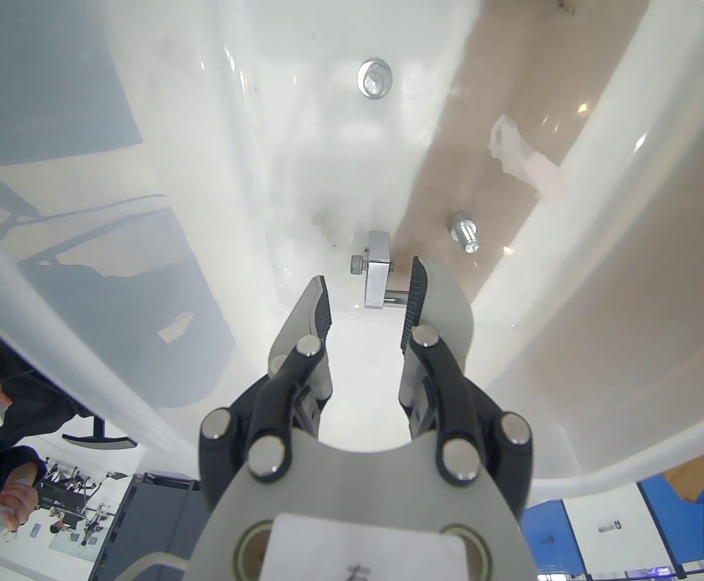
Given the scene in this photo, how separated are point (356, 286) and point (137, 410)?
120 millimetres

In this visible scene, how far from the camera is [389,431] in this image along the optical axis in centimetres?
33.5

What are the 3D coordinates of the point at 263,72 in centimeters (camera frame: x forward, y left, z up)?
(9.4, 3.7, 7.7)

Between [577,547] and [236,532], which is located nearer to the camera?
[236,532]

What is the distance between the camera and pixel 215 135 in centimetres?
10.6

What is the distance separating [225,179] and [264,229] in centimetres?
3.0

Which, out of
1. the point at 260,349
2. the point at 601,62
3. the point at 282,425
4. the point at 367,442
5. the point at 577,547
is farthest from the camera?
the point at 577,547

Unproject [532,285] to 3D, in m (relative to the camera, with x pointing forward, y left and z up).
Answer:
(0.165, -0.107, -0.004)

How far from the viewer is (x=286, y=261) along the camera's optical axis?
0.15 meters

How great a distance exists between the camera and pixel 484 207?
5.17 inches

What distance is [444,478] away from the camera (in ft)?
0.18

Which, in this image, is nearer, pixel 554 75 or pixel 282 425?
pixel 282 425

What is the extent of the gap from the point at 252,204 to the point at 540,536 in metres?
3.83

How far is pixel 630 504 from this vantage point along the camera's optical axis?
2.32m

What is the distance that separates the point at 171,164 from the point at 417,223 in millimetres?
120

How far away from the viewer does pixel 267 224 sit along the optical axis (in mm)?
137

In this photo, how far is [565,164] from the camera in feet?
0.38

